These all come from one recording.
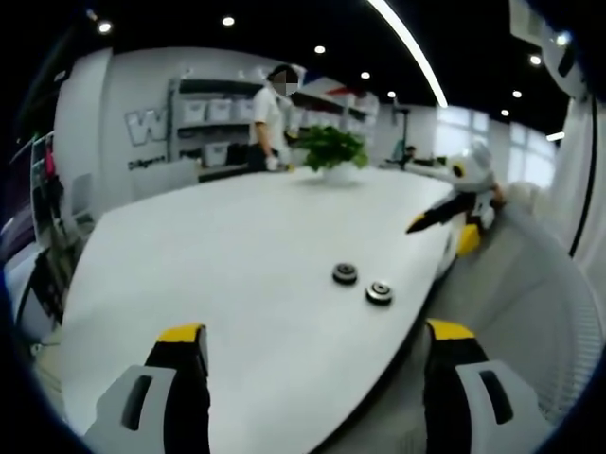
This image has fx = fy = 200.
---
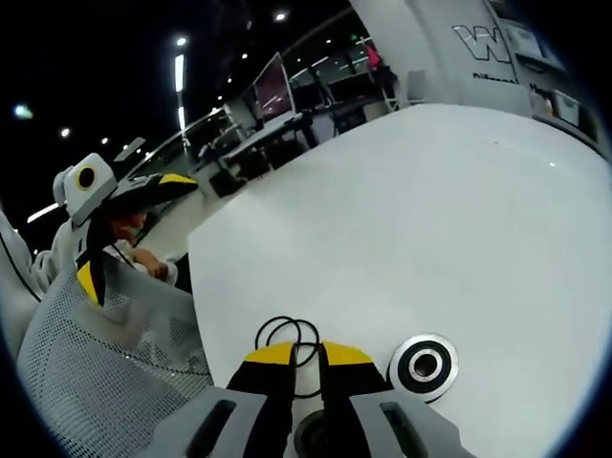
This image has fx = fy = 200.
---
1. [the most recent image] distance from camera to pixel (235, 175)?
around 3736 mm
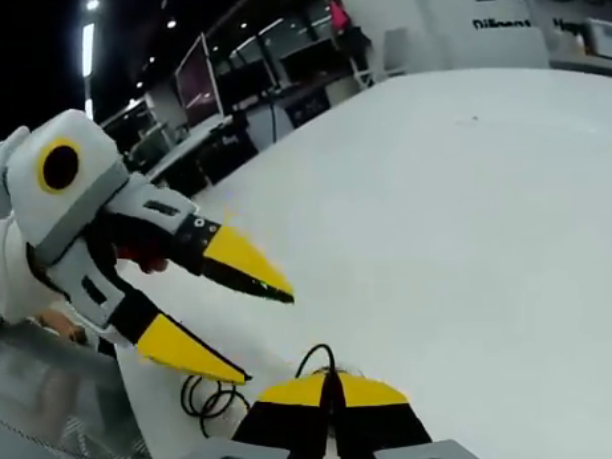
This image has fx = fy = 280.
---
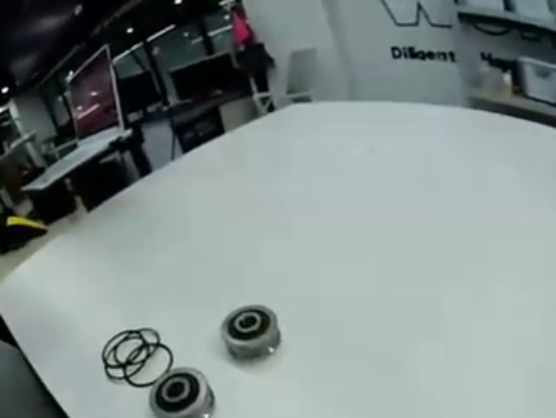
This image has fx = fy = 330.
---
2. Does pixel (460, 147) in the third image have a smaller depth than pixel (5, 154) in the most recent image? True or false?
true
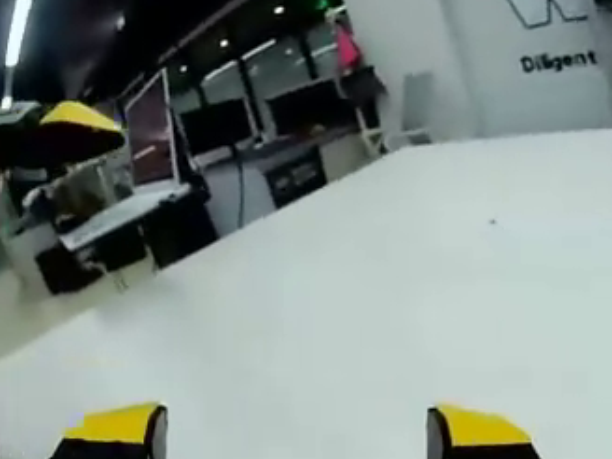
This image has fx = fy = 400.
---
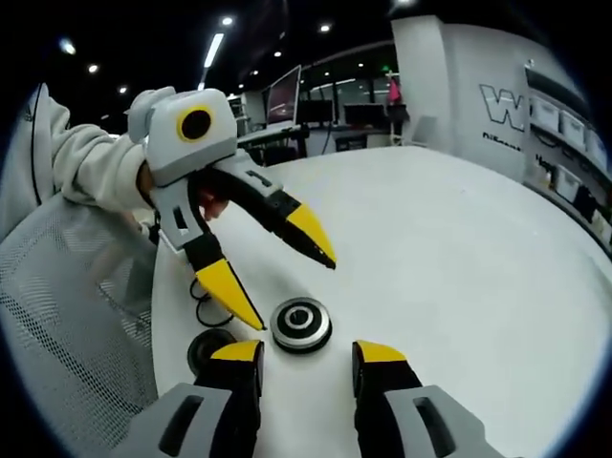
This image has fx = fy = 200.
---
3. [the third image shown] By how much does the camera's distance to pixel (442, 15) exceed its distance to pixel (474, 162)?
around 1331 mm
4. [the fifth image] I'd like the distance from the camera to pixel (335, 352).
around 318 mm
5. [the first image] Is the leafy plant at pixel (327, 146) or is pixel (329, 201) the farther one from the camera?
the leafy plant at pixel (327, 146)
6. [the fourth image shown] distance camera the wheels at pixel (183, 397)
around 165 mm
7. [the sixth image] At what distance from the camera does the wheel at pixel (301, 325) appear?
around 124 mm
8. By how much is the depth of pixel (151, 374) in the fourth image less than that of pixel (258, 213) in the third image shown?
185 mm
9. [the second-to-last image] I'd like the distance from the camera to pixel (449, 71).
around 2156 mm
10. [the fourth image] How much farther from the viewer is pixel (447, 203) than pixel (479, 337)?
around 177 mm
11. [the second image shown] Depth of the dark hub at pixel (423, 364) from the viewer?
around 82 mm
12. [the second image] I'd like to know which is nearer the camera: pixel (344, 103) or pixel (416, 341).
pixel (416, 341)
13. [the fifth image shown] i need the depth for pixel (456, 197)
around 608 mm
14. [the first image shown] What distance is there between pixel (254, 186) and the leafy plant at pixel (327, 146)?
around 395 mm
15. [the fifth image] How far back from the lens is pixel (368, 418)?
around 235 mm
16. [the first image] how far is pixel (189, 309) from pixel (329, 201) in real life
around 579 mm
